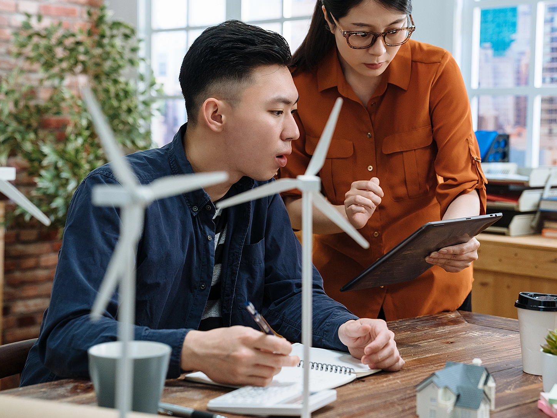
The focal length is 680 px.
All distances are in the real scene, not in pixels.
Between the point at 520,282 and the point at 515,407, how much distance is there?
1.70m

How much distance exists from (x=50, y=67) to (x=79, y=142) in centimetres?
46

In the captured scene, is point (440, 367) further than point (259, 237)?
No

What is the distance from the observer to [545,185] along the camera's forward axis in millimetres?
2783

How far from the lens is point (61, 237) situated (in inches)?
149

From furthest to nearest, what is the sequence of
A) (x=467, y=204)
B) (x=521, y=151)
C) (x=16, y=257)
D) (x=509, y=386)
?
(x=16, y=257)
(x=521, y=151)
(x=467, y=204)
(x=509, y=386)

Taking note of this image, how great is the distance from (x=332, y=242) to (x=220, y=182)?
493mm

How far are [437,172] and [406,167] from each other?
0.08 meters

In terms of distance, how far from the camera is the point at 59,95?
12.0 ft

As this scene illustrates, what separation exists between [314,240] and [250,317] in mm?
505

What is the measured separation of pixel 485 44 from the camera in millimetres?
3189

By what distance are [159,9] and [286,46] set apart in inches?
117

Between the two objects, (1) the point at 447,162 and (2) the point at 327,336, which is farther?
(1) the point at 447,162

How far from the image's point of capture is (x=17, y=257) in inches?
152

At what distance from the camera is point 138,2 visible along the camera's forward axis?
415cm

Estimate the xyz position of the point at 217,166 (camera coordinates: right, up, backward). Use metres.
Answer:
(-0.13, 0.09, -1.44)

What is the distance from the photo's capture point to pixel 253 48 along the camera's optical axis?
139 centimetres

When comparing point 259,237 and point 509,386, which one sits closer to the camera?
point 509,386

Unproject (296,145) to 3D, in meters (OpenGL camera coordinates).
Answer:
(0.05, 0.17, -1.78)

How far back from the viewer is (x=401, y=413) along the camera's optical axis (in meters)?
0.97

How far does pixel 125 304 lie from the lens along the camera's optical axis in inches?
22.7

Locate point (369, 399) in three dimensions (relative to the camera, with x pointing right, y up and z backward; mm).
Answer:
(139, -290, -1030)

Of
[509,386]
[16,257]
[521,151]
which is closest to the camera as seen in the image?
[509,386]
